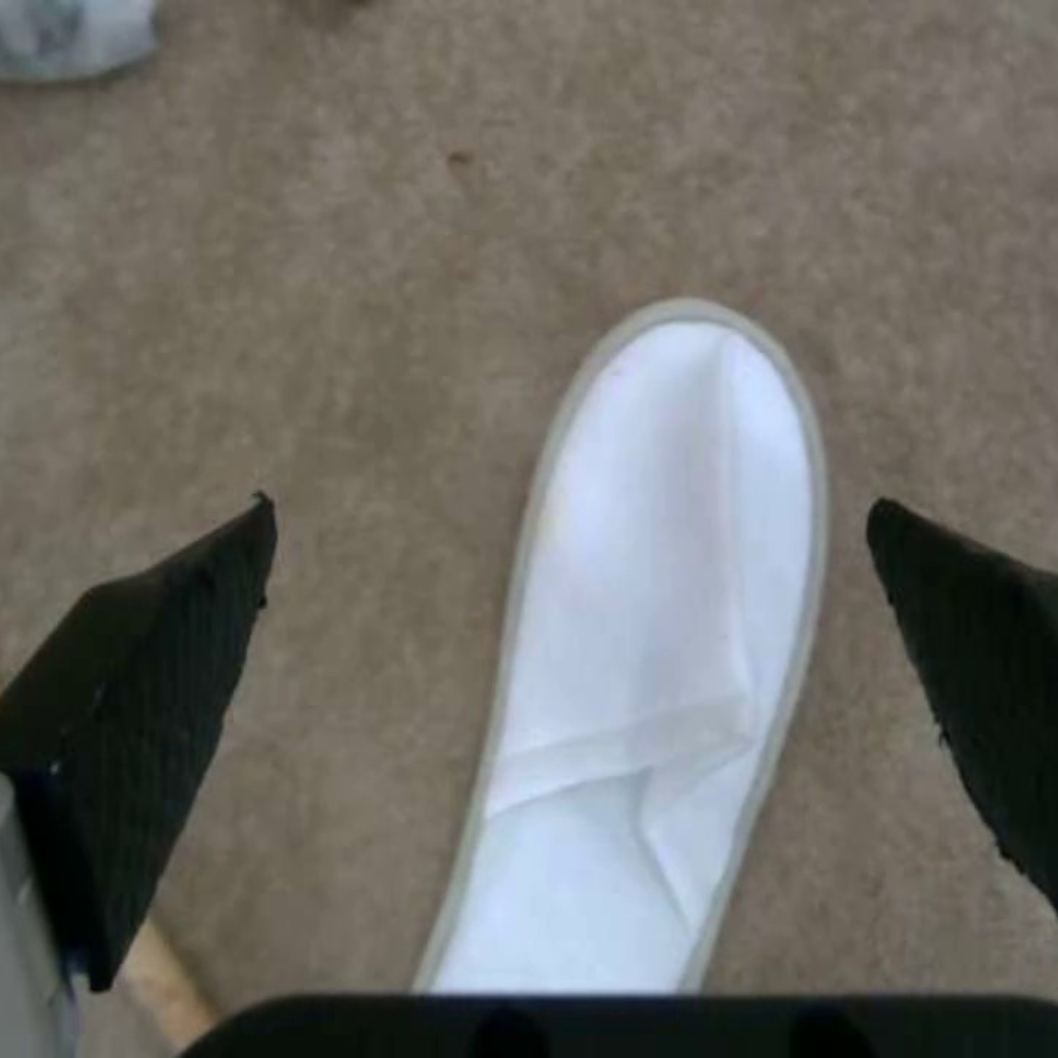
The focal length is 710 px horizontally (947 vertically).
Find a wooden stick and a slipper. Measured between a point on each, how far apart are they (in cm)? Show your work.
Wooden stick: at (156, 974), depth ≈ 26.4 cm
Slipper: at (670, 560), depth ≈ 24.3 cm
Difference across the image ≈ 22.2 cm
Depth difference = 26.4 − 24.3 = 2.1 cm
Distance = √(difference across the image² + depth difference²) = √(22.2² + 2.1²) = 22.3 cm
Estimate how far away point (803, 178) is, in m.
0.30
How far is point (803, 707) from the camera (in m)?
0.27
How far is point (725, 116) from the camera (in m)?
0.31
